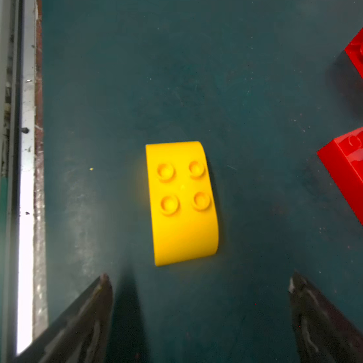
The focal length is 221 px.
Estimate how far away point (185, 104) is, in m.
0.157
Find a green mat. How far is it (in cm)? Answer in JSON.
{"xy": [249, 71], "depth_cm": 18.3}
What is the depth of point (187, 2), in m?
0.204
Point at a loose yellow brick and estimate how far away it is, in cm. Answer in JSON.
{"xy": [182, 200], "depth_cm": 10.9}
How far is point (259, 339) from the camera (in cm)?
10.9
